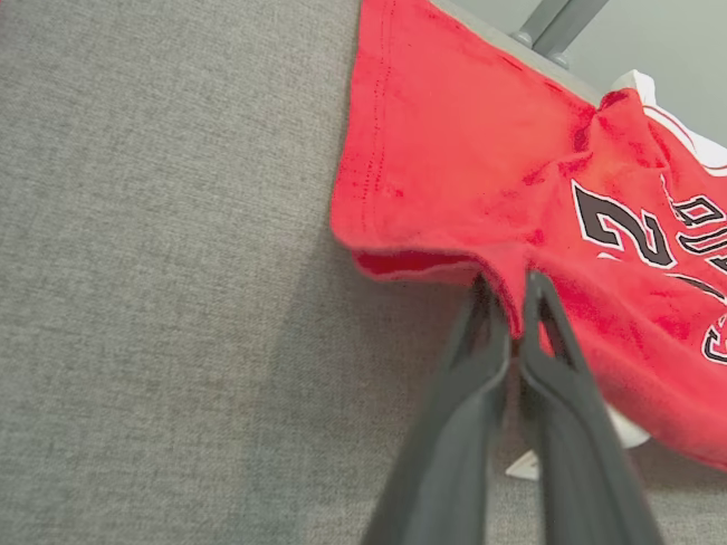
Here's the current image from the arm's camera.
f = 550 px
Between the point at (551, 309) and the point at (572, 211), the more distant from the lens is the point at (572, 211).
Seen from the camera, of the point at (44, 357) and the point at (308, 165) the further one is the point at (308, 165).
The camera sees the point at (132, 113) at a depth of 19.8 centimeters.
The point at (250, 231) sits 19.4 centimeters from the camera.
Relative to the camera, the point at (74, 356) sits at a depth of 15.7 centimeters.
